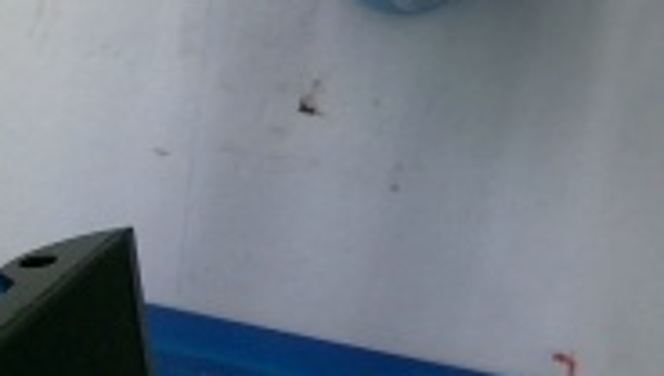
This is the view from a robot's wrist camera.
Query: what is distance between the spot at [149, 150] and the spot at [128, 135]
[mm]
Result: 9 mm.
Query: Tell me how far into the scene the spot at [128, 135] sits, measured from the camera.
(A) 44 mm
(B) 84 mm
(C) 160 mm
(D) 307 mm
Result: (D) 307 mm
Query: How much distance lies between the spot at [413, 56] and the spot at [416, 77], point to point, in mm?
Result: 8 mm.
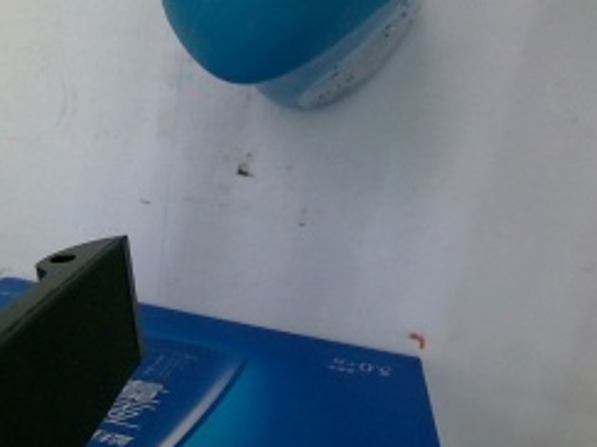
Query: what is distance between the spot at [119, 418] and the spot at [480, 79]
(A) 401 mm
(B) 696 mm
(C) 230 mm
Result: (C) 230 mm
Query: Tell me how far into the scene the spot at [148, 300] sits, measured from the camera.
(A) 219 mm
(B) 315 mm
(C) 452 mm
(D) 649 mm
Result: (B) 315 mm
Query: How much distance lies between the spot at [148, 300] and the spot at [205, 217], point to point?
(A) 60 mm
(B) 28 mm
Result: (A) 60 mm
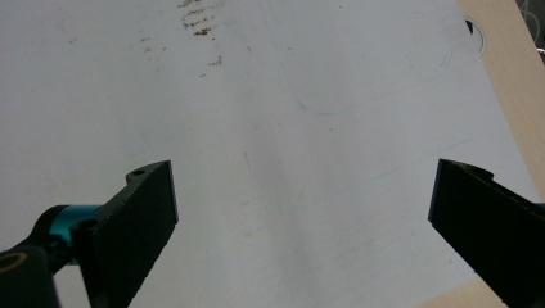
Query: what is distance between the spot at [75, 130] and the spot at [17, 229]
(A) 96 mm
(B) 270 mm
(C) 161 mm
Result: (A) 96 mm
Query: Tell me how far into the scene the spot at [499, 121] sits, measured from the camera.
(A) 105 mm
(B) 173 mm
(C) 285 mm
Result: (C) 285 mm
Query: How much distance lies between the spot at [190, 266] and the spot at [252, 76], point to point?
(A) 573 mm
(B) 1013 mm
(C) 183 mm
(D) 324 mm
Result: (C) 183 mm
